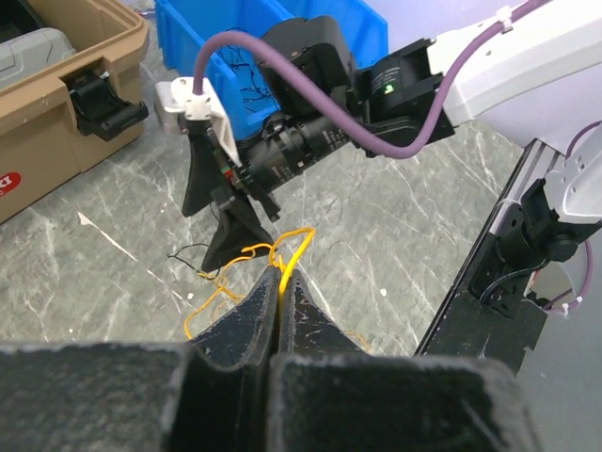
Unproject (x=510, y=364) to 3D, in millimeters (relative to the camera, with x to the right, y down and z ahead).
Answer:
(267, 177, 512)

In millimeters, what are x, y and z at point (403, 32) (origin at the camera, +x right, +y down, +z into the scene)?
(197, -372, 778)

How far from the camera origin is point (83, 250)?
0.477m

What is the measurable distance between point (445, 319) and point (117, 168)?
479 mm

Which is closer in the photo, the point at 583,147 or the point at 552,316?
the point at 583,147

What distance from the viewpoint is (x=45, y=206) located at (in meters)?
0.493

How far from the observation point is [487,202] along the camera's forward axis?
2.143 ft

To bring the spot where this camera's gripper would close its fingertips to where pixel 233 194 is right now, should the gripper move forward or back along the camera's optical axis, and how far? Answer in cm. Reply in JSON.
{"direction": "forward", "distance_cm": 18.1}

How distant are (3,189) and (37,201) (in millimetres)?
64

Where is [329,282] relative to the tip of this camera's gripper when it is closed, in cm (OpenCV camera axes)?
(4.2, 5.5, 37.4)

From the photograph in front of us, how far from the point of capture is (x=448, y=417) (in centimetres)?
3.1

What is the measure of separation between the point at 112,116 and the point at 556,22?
1.253 ft

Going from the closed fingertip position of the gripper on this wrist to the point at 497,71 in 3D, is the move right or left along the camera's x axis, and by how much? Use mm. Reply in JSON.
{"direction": "right", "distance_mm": 151}

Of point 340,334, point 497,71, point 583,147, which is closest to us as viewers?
point 340,334

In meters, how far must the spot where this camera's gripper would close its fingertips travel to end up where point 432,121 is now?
0.221

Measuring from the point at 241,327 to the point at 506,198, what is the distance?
2.241ft

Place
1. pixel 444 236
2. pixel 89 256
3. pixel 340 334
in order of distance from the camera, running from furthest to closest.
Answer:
pixel 444 236, pixel 89 256, pixel 340 334

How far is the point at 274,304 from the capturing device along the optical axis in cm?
10.6

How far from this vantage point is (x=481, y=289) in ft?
1.826

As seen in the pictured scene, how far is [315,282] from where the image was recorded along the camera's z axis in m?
0.519

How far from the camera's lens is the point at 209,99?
0.312m

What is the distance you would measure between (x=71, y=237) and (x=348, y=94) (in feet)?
1.203

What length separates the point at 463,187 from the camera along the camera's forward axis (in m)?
0.659

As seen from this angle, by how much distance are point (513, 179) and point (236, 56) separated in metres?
0.518

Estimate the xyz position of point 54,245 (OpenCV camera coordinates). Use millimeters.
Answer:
(-288, 23, 472)

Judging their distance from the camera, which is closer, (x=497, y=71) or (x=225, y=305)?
(x=497, y=71)

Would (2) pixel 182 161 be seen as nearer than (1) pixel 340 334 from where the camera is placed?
No
